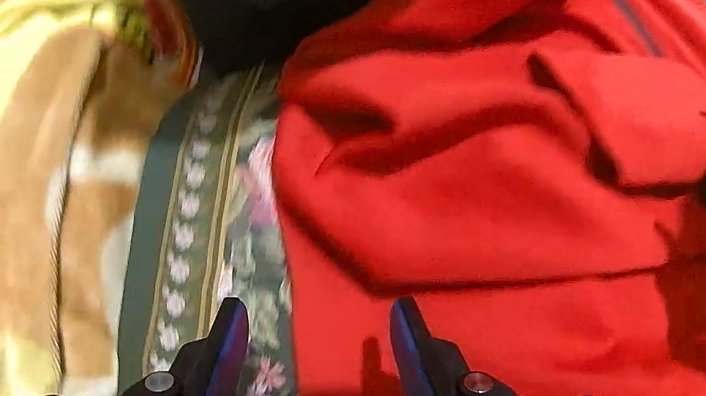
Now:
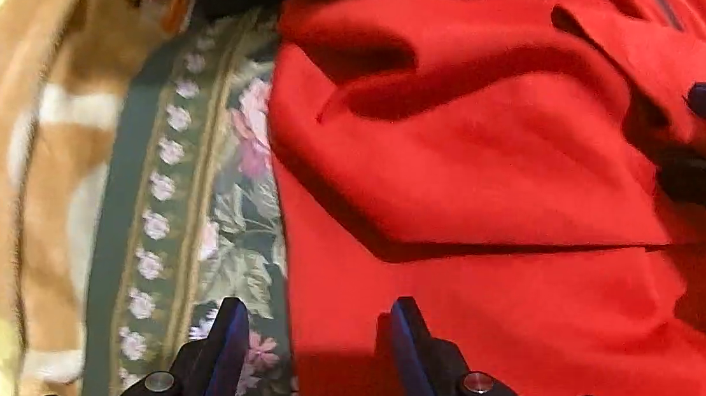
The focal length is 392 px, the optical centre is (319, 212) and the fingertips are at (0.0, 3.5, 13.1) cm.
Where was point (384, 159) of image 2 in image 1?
[374, 209]
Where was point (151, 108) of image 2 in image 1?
[170, 165]
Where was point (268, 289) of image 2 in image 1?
[276, 323]
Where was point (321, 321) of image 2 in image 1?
[320, 348]
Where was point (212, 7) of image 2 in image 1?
[219, 64]
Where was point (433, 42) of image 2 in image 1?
[412, 106]
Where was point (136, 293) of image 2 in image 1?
[163, 327]
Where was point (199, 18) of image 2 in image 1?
[208, 73]
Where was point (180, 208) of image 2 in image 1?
[199, 254]
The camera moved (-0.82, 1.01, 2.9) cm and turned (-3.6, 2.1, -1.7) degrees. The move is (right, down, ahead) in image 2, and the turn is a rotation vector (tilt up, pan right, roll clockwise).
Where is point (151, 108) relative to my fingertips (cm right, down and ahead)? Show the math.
In image 1: (170, 165)
Lens distortion: too large to triangulate
Depth by eye ≈ 18.7 cm
Right of the camera ≈ -8.8 cm
Down from the camera ≈ -5.5 cm
From the fingertips = (right, down, depth) − fingertips = (-8.8, -5.5, 18.7) − (0.0, 3.5, 13.1) = (-8.8, -9.0, 5.6) cm
Would closing now pinch that exact spot? no
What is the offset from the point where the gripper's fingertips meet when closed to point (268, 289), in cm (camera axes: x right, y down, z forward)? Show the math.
In image 1: (276, 323)
Lens distortion: small
With the camera's turn undone = (276, 323) rotated by (3.6, -2.1, 1.7) degrees = (259, 296)
Shift in x = 259 − 268 = -9 px, too small to triangulate
Depth by eye ≈ 15.8 cm
Right of the camera = (x − centre x) × depth ÷ focal length = (268 − 319) × 15.8 ÷ 392 = -2.1 cm
Down from the camera = (y − centre y) × depth ÷ focal length = (289 − 212) × 15.8 ÷ 392 = 3.1 cm
From the fingertips = (right, down, depth) − fingertips = (-2.1, 3.1, 15.8) − (0.0, 3.5, 13.1) = (-2.1, -0.4, 2.7) cm
Would closing now pinch that exact spot? no
